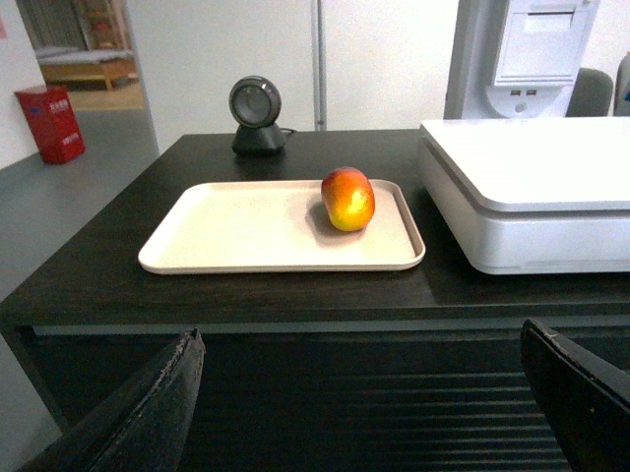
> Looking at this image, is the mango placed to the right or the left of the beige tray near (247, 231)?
Right
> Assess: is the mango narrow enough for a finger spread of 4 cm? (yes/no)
No
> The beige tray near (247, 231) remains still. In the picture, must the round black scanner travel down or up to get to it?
Down
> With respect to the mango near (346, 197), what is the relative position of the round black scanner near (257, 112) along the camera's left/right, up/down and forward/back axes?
Left 14.5 cm, up 18.3 cm and forward 25.9 cm
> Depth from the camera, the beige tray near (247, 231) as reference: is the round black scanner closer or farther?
Farther
